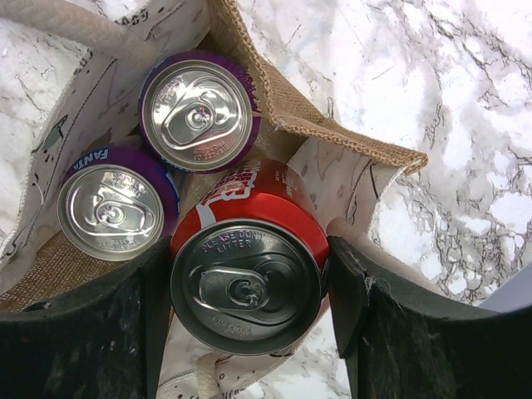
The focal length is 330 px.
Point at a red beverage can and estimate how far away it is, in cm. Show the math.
Location: (250, 247)
Endpoints: (174, 257), (327, 257)
Size in the image = 327 − 174 = 153 px
True size ≈ 5.6 cm
Distance from the camera = focal length × true size ÷ size in the image = 330 × 5.6 ÷ 153 = 12.1 cm
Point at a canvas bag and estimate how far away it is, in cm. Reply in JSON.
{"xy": [93, 116], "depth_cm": 16.1}
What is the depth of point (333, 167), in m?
0.201
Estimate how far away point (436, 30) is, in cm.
27.6
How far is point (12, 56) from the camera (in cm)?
24.1
